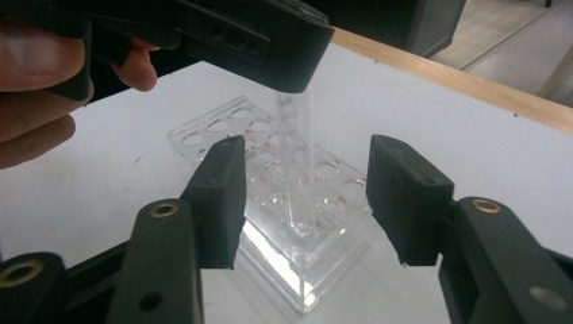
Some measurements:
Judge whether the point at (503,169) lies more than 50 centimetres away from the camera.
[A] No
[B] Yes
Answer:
[A] No
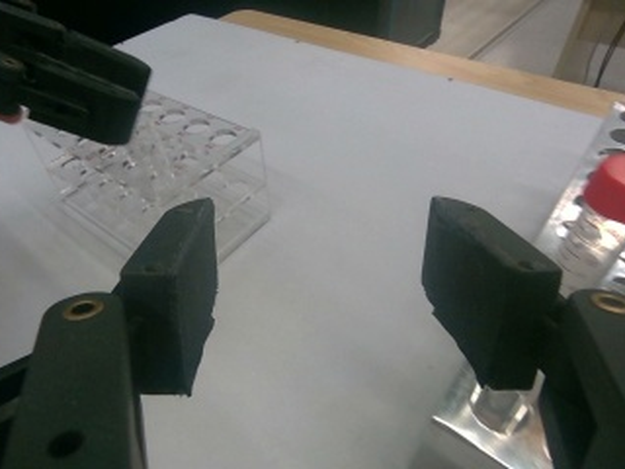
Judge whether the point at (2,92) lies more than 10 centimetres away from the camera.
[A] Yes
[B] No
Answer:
[A] Yes
